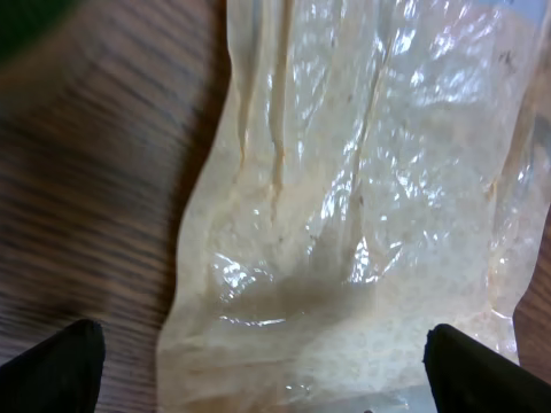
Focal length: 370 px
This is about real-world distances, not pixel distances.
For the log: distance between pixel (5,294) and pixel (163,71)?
Roughly 7.6 cm in a straight line.
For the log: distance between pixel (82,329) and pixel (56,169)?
Roughly 4.5 cm in a straight line.
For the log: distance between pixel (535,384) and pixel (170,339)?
Roughly 9.9 cm in a straight line.
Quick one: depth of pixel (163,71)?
Roughly 10.8 cm.
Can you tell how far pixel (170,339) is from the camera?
Close to 12.2 cm.
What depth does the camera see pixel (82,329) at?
Pixel (82,329) sits about 8.3 cm away.
